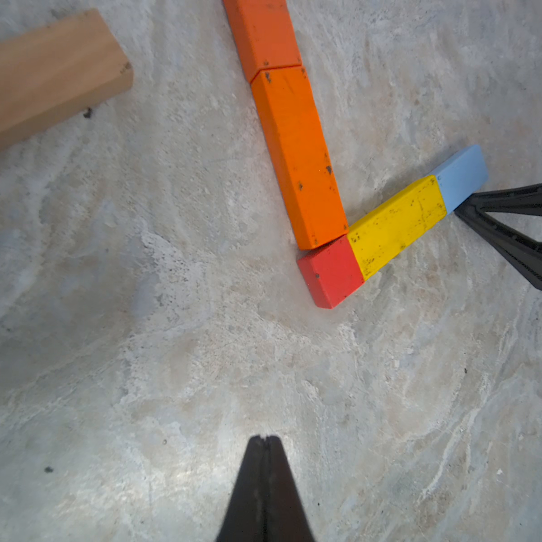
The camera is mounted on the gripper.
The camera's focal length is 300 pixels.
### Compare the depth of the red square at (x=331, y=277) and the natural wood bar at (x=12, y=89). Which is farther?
the red square

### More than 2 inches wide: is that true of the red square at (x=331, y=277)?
no

